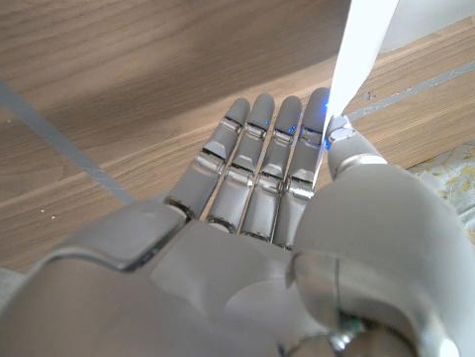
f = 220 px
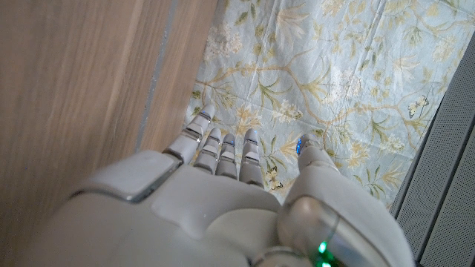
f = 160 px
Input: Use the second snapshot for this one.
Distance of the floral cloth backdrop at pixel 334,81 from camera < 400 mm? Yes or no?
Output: No
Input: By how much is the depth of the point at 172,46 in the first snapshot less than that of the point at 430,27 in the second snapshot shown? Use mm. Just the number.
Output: 304
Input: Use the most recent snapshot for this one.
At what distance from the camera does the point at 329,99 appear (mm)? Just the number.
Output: 557
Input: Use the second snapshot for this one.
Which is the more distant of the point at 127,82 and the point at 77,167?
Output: point at 127,82
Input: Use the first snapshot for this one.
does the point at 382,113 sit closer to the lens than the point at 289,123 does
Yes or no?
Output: No
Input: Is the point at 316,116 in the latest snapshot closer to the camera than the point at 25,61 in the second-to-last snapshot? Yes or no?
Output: No
